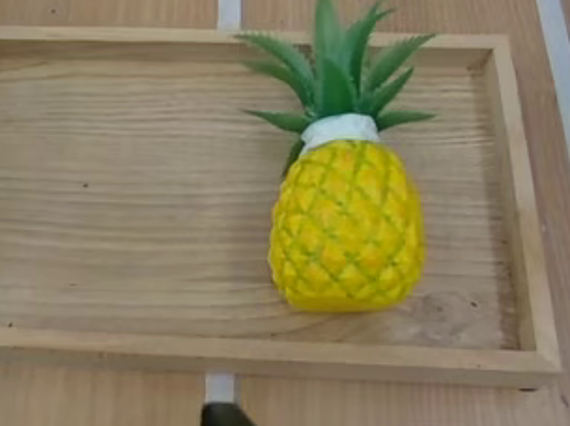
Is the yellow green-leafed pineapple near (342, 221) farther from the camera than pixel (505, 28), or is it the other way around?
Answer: Pixel (505, 28).
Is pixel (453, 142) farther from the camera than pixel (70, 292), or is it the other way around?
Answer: Pixel (453, 142).
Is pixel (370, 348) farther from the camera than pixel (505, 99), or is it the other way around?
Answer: Pixel (505, 99).
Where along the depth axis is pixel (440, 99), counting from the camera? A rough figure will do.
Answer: 0.36 meters.
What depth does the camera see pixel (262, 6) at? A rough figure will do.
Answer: 0.38 meters.
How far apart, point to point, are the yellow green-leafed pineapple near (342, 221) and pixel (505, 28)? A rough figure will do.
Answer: 0.18 meters.
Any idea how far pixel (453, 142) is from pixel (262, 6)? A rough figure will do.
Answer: 0.12 meters.
